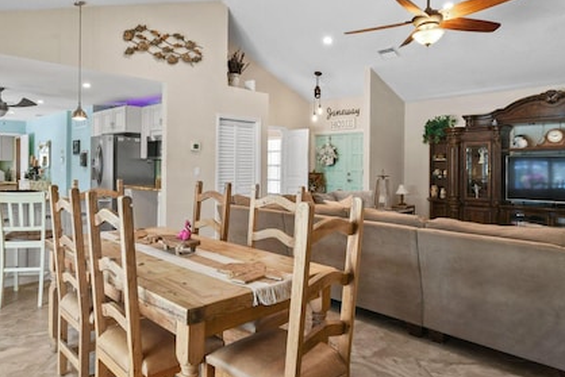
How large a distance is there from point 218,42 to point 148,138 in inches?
70.0

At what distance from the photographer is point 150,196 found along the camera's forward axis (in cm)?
597

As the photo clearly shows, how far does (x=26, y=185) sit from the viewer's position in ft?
28.7

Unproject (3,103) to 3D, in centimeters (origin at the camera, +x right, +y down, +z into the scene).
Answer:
(-395, -121, 519)

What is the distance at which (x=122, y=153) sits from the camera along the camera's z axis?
598 centimetres

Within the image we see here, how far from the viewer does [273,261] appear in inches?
85.3

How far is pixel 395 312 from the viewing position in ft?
10.6

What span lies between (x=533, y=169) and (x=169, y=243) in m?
6.28

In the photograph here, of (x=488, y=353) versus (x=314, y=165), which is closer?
(x=488, y=353)

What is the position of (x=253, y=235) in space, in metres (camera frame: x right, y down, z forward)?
(-0.18, 0.28, 2.36)

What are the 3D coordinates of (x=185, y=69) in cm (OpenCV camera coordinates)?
(-136, -166, 542)

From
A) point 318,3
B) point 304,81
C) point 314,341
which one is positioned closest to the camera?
point 314,341

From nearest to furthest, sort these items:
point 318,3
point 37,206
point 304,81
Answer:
point 37,206
point 318,3
point 304,81

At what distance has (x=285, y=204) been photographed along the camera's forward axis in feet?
6.33

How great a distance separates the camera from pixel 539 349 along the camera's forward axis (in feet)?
8.68

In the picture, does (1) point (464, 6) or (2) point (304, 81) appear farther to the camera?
(2) point (304, 81)

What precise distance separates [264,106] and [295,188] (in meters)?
2.03

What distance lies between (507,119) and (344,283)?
6.09 meters

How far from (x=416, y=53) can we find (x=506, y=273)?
4.51m

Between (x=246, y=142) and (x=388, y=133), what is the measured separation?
9.09ft

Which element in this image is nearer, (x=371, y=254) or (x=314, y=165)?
(x=371, y=254)

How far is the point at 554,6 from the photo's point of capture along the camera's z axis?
4968mm

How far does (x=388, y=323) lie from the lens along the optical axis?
11.3 feet
